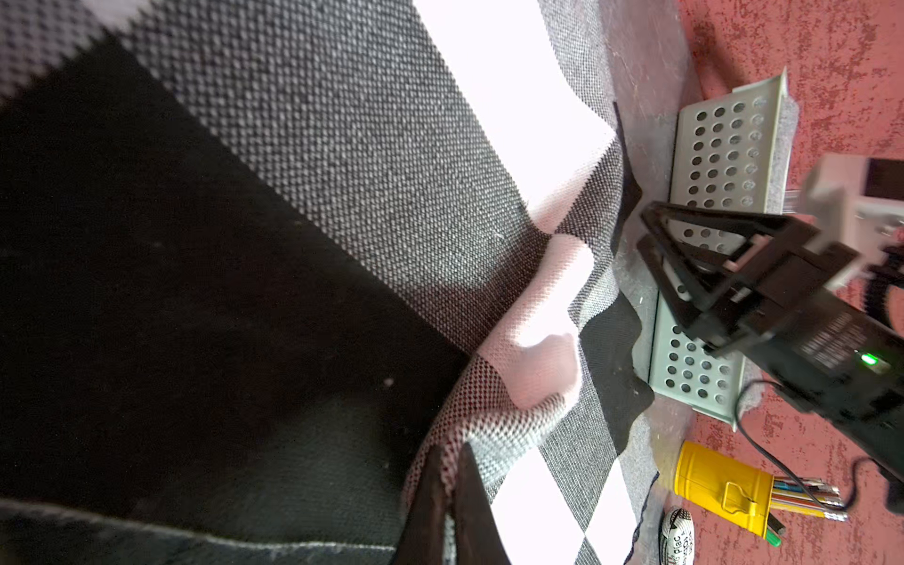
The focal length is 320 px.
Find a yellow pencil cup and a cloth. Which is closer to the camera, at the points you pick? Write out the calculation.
Yellow pencil cup: pixel (720, 483), depth ≈ 51.2 cm
Cloth: pixel (318, 201), depth ≈ 9.6 cm
Depths: 9.6 < 51.2
Closer to the camera: cloth
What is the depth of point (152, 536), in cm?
8.3
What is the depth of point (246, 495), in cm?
9.8
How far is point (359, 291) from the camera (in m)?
0.111
